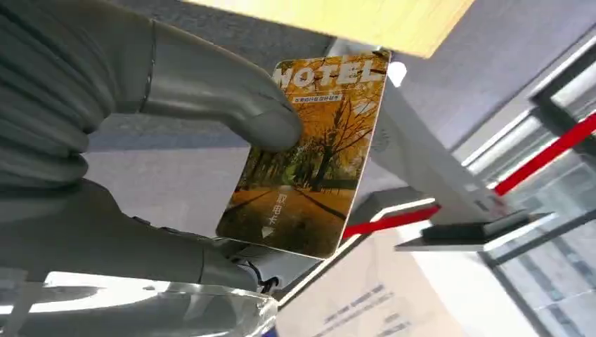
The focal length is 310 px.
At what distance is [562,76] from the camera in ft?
9.066

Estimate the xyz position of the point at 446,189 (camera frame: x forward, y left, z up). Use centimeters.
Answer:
(104.2, -51.0, -6.5)

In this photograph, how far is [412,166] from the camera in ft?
3.759

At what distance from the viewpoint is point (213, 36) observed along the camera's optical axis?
3.984 ft

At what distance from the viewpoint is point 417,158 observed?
44.38 inches

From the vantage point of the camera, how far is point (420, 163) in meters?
1.117

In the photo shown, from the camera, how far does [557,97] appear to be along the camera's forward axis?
2.877 metres

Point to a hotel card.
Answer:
(316, 155)

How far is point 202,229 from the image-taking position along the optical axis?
2420 mm

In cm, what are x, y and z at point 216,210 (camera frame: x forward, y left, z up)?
(225.3, 61.0, -29.1)

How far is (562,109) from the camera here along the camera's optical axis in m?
2.852
